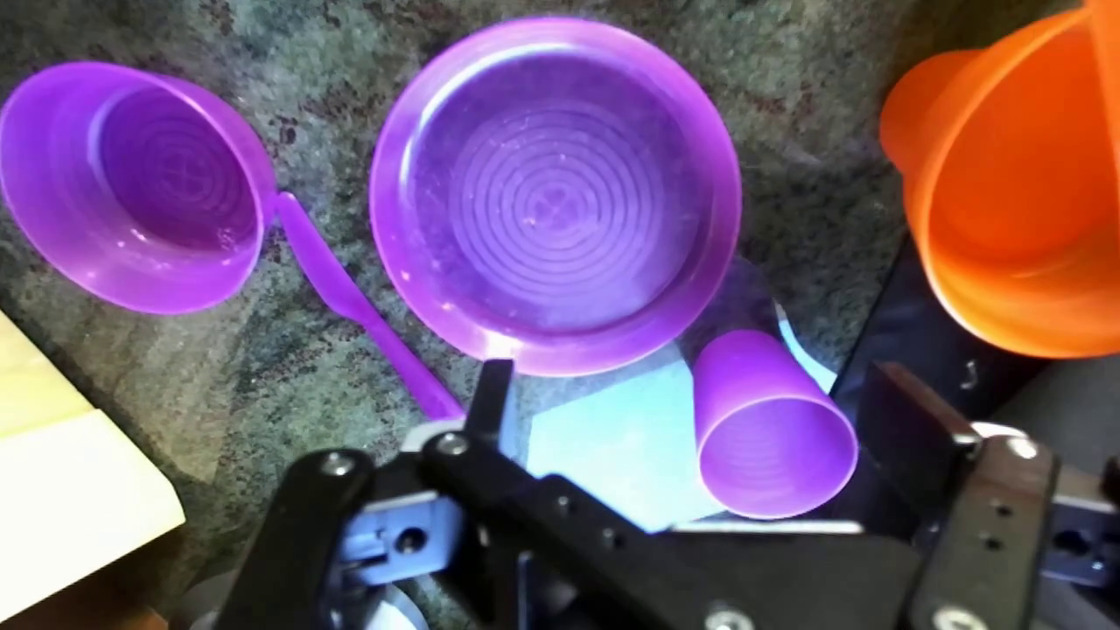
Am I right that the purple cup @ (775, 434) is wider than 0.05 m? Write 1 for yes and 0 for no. 1
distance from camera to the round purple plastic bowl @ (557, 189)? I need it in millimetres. About 333 mm from the camera.
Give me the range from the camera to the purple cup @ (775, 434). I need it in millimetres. It's 367 mm away.
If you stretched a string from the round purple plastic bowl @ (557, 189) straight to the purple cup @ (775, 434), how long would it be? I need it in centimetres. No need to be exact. It comes to 19 cm.
